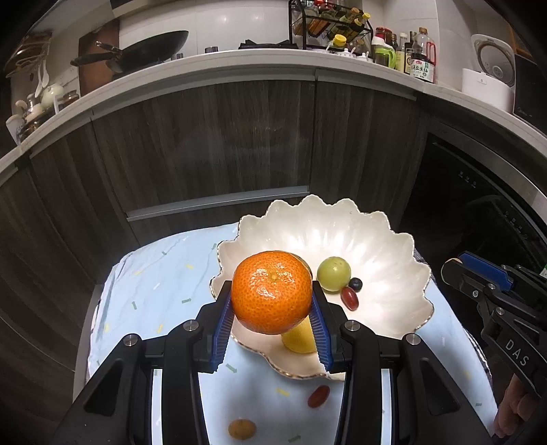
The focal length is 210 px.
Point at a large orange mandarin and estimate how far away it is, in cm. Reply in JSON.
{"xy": [272, 281], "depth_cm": 9.5}
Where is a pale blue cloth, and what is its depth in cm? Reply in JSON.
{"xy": [158, 286], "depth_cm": 29.0}
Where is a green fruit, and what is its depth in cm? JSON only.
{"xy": [335, 271], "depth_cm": 26.0}
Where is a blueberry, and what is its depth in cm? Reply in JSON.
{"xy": [356, 283], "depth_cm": 27.2}
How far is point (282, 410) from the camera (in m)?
0.168
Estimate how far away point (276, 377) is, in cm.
20.0
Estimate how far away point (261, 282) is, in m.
0.095
